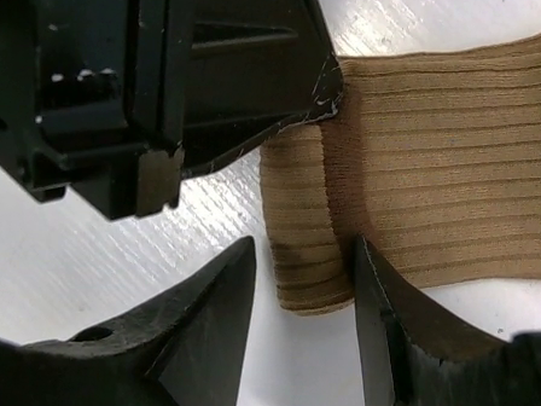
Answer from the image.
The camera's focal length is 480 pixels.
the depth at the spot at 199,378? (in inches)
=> It's about 3.5 inches away.
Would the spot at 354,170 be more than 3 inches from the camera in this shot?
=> yes
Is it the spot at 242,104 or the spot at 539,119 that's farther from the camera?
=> The spot at 539,119 lies farther out.
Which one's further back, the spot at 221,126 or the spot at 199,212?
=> Looks like the spot at 199,212.
